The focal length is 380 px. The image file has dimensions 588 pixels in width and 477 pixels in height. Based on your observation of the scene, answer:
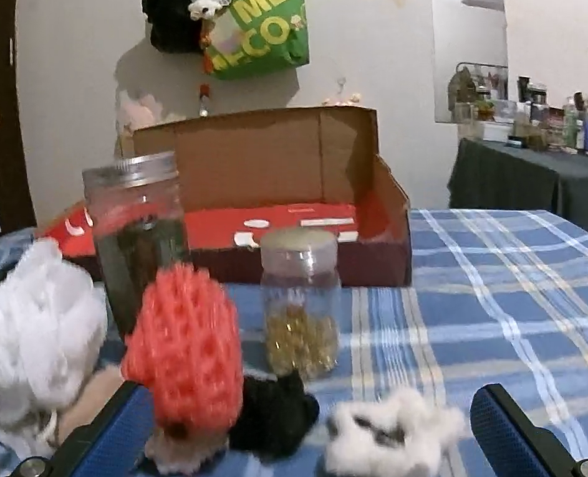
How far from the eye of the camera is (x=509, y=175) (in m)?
0.879

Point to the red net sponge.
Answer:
(189, 340)

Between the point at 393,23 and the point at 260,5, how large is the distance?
1.561ft

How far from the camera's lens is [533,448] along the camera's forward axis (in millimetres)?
64

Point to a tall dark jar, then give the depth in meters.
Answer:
(139, 241), 0.195 meters

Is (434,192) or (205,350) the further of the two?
(434,192)

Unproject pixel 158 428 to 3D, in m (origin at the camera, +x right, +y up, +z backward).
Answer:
(-0.056, -0.075, -0.135)

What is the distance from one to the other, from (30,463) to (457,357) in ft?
0.708

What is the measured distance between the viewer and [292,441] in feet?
0.486

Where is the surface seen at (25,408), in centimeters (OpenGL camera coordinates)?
(-13.7, -8.1, -14.5)

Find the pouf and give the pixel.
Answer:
(33,334)

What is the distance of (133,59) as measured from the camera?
129.4 centimetres

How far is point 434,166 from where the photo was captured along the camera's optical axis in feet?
4.383

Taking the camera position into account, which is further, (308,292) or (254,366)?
(254,366)

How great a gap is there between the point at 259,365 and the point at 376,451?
0.100 meters

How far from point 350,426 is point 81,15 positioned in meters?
1.749

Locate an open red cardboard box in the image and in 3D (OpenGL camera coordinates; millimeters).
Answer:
(381,245), at (66, -4, -284)

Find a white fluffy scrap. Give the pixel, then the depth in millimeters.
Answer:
(389, 434), 156 millimeters

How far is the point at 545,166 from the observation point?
2.364ft

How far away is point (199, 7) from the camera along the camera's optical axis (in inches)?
39.11

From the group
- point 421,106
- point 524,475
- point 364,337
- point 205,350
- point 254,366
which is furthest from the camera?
point 421,106

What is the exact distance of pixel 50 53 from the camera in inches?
50.84
